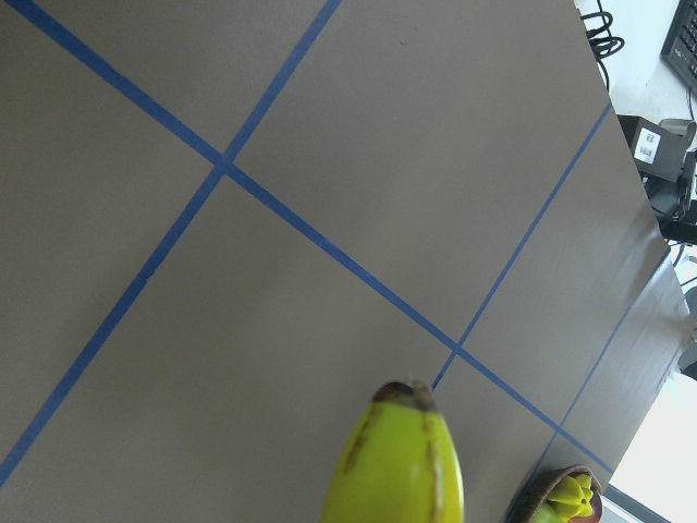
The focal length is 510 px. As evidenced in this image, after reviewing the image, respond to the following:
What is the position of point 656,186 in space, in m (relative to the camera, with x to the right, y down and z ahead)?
(0.613, -0.153, 1.005)

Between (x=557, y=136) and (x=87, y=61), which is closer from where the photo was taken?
(x=87, y=61)

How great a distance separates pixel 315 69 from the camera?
0.410 m

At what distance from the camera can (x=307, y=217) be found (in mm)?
448

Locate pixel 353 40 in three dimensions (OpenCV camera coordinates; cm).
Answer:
(0.4, -18.6, 42.3)

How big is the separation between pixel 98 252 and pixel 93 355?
79mm

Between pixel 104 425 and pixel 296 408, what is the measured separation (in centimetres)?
18.2

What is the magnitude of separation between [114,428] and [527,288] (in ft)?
1.765

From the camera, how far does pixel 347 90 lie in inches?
17.09

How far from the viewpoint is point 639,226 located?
855 mm

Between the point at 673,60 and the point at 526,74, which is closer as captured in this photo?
the point at 526,74

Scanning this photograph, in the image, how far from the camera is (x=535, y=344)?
0.763 meters

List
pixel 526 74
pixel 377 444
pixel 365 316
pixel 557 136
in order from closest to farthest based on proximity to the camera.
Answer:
pixel 377 444, pixel 365 316, pixel 526 74, pixel 557 136

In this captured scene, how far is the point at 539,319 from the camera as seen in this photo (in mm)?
750

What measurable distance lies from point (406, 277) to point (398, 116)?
171 millimetres

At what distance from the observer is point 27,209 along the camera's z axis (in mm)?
319

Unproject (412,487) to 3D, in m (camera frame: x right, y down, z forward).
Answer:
(0.014, 0.049, 0.110)

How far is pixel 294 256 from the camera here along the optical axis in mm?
452

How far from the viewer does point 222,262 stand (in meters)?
0.411

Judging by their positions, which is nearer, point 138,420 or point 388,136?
point 138,420

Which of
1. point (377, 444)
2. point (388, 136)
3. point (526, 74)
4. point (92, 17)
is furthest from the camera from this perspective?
point (526, 74)

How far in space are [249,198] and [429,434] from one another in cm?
32.1

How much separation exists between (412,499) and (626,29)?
0.954 metres
